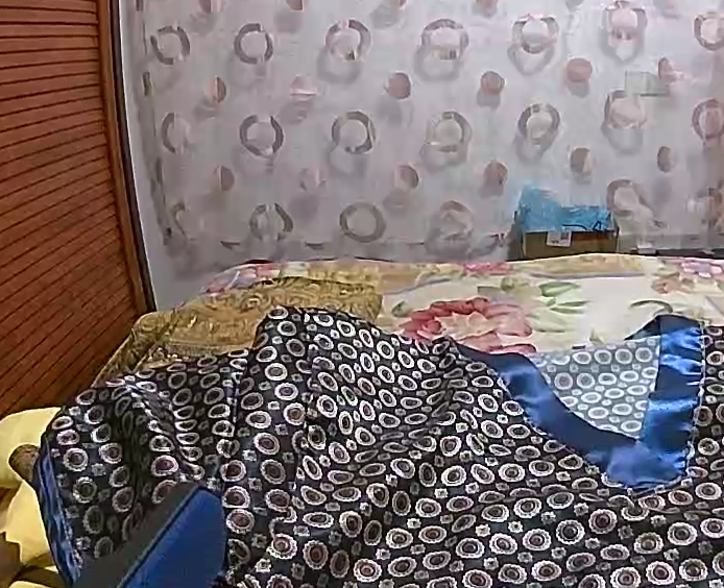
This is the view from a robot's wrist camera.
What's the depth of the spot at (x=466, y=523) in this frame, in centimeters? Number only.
34.3
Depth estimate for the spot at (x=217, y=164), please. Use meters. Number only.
2.272
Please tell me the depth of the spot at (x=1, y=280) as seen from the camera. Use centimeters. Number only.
91.7
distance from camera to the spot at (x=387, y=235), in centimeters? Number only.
227.9
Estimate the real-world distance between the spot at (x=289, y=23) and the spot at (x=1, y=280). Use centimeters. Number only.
150.5
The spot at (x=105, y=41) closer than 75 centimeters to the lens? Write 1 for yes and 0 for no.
0
